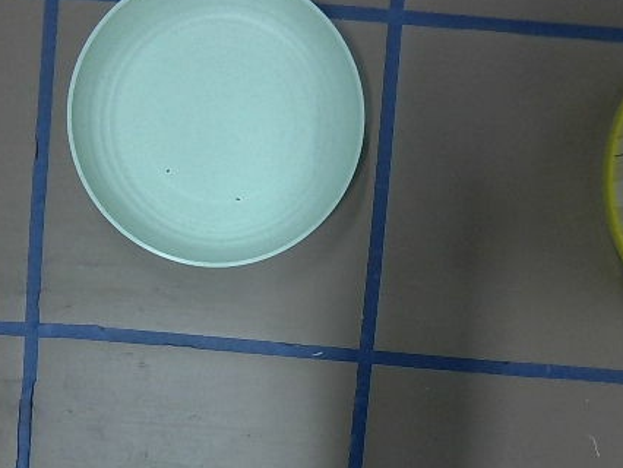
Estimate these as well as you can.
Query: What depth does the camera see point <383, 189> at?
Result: 48.4 centimeters.
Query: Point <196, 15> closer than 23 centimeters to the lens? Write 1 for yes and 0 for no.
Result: 0
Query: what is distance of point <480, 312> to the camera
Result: 48.5 centimeters.
